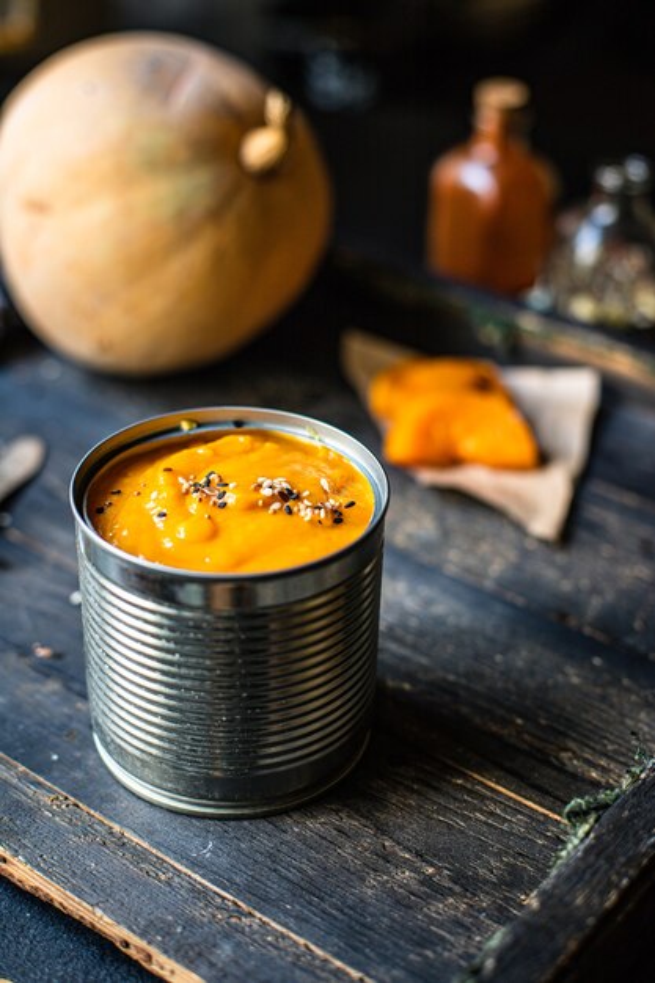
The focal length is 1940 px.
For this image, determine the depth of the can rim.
54.1 cm from the camera.
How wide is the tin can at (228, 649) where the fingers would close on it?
Probably around 7.4 cm.
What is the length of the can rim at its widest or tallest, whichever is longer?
close to 8.3 cm
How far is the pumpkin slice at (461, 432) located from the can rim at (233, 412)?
roughly 14.0 cm
